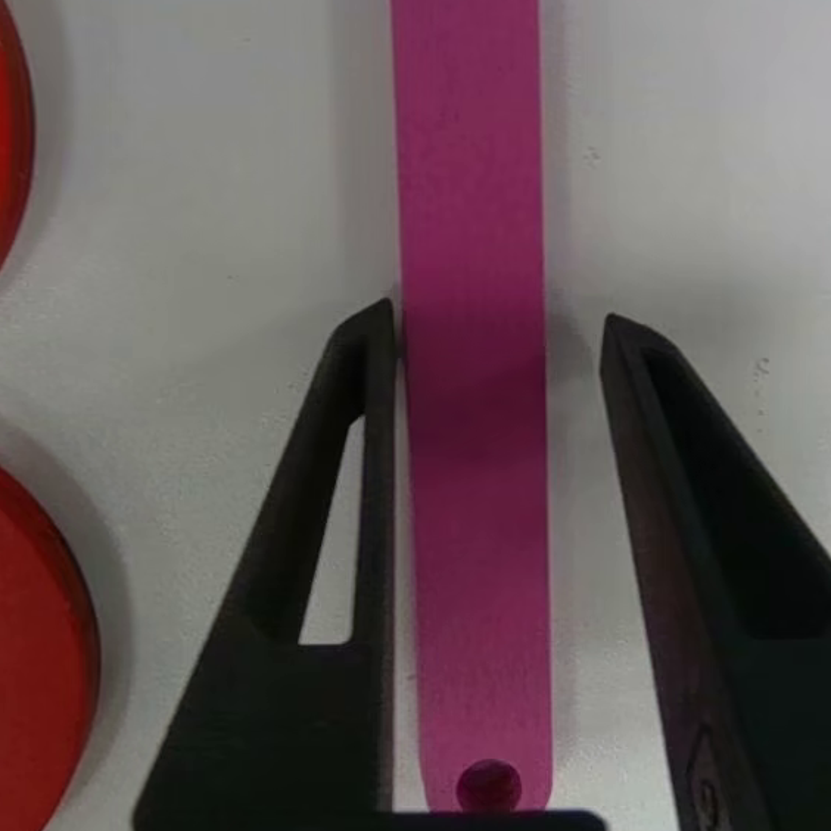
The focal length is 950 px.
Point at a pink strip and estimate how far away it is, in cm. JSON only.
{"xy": [469, 74], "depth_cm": 11.6}
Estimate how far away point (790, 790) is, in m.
0.065
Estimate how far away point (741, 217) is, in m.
0.127
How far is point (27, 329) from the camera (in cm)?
12.3
